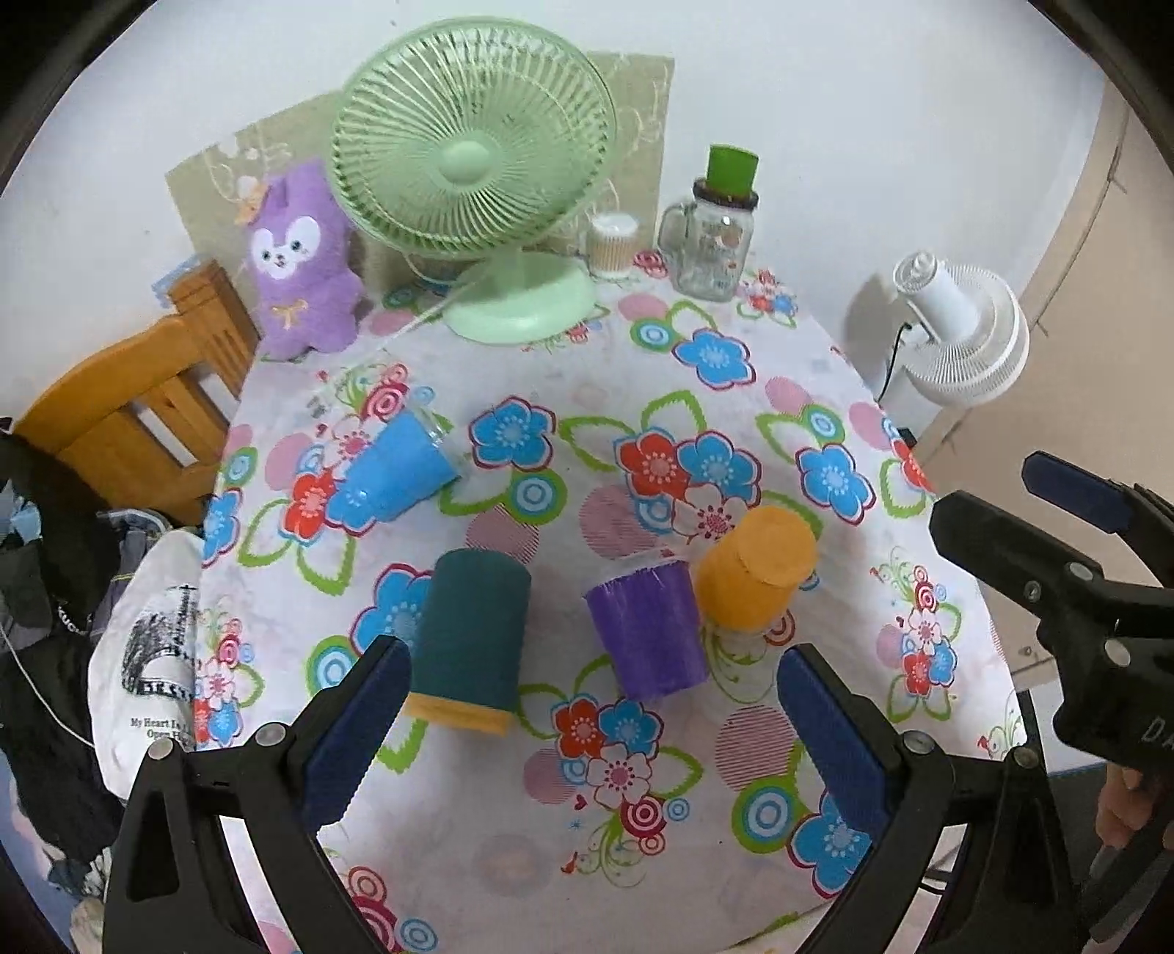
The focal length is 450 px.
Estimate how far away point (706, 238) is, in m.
0.413
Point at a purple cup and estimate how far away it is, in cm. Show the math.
Pixel: (650, 632)
Edges: (604, 648), (698, 617)
Size in pixels = √((698 - 604)² + (648 - 617)²) = 99 px
True size ≈ 5.7 cm
Distance = focal length · true size / size in pixels = 450 · 5.7 / 99 = 25.9 cm
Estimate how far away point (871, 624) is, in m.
0.298
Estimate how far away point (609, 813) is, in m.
0.238
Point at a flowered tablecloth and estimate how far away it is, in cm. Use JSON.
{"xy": [588, 412], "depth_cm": 39.1}
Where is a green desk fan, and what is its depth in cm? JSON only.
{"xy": [478, 169], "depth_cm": 23.5}
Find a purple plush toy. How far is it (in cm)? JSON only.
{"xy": [298, 257], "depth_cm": 33.8}
